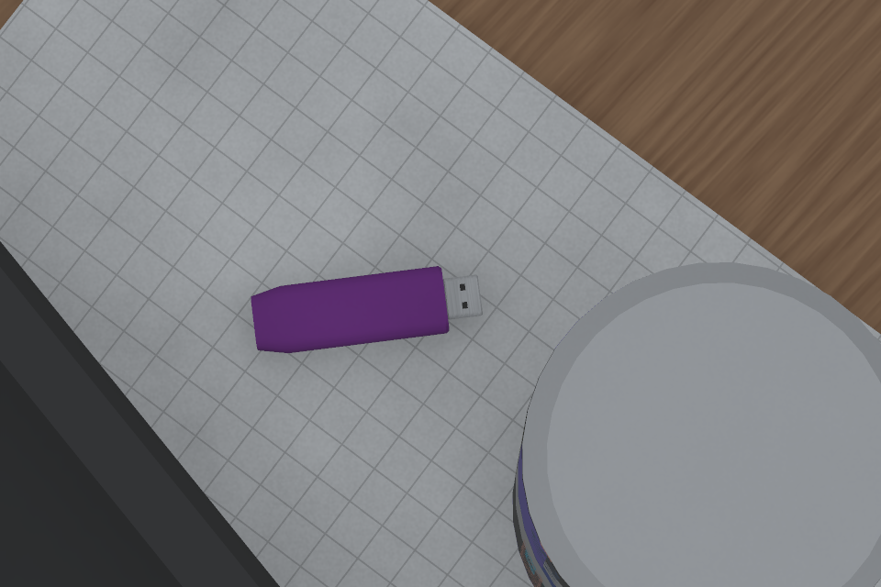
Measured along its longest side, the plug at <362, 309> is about 5 cm.
